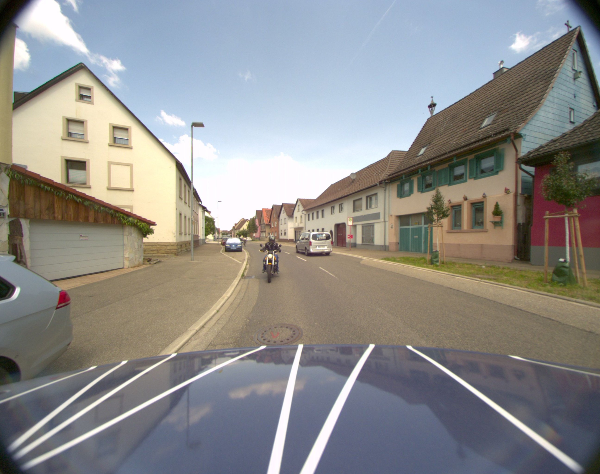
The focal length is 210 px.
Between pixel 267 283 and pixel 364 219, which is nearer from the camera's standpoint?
pixel 267 283

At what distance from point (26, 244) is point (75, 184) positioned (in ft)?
34.5

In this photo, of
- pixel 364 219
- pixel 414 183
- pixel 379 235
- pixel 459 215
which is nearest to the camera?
pixel 459 215

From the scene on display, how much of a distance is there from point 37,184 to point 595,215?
18.0 m

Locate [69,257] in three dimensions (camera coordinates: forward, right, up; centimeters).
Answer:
(730, -802, -64)

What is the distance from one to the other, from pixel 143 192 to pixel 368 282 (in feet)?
52.0

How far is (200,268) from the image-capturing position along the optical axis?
1089 centimetres

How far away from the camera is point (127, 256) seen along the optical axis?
31.2 ft

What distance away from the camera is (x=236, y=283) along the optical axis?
7915 millimetres

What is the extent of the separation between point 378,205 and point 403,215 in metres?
3.00

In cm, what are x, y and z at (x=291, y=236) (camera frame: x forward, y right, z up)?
(4907, -235, 72)

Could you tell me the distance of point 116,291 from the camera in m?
6.25

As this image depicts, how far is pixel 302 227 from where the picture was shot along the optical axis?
132 ft

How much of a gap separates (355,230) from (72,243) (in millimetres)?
21703

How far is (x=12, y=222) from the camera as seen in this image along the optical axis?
5.62 meters

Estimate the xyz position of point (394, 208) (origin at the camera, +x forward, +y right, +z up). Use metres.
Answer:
(17.25, 7.66, 2.56)

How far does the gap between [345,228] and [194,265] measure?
1844 centimetres

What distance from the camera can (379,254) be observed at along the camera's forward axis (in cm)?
1643

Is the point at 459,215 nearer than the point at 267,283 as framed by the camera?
No

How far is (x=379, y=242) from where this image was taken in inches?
750

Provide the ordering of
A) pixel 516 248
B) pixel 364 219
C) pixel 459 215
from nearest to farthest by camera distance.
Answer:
1. pixel 516 248
2. pixel 459 215
3. pixel 364 219

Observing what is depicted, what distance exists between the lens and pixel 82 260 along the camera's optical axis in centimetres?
773

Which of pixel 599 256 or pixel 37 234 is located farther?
pixel 599 256
